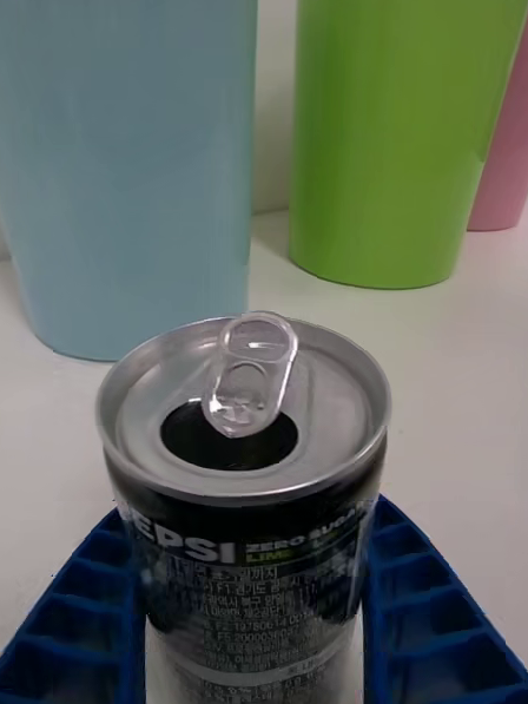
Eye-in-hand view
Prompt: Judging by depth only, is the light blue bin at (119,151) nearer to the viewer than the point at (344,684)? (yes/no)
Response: No.

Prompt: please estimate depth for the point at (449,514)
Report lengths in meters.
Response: 0.181m.

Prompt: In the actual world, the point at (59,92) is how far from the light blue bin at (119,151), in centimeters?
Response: 3.1cm.

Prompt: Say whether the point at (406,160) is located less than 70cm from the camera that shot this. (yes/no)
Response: Yes.

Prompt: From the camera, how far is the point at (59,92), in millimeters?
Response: 190mm.

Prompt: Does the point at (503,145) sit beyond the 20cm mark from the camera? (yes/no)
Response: Yes.

